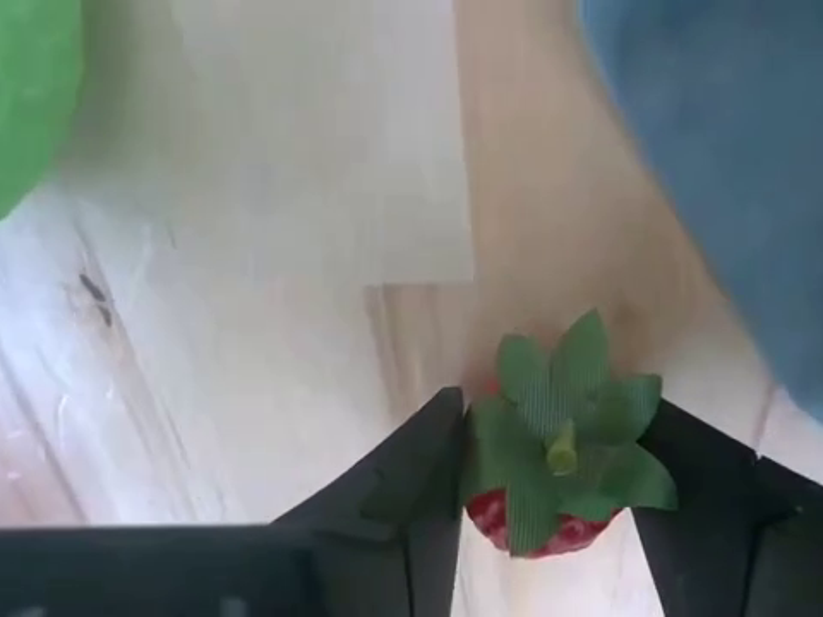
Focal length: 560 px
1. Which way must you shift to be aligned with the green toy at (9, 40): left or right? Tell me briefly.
For alignment with the green toy at (9, 40), the direction of travel is left.
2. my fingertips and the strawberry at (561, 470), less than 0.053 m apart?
Yes.
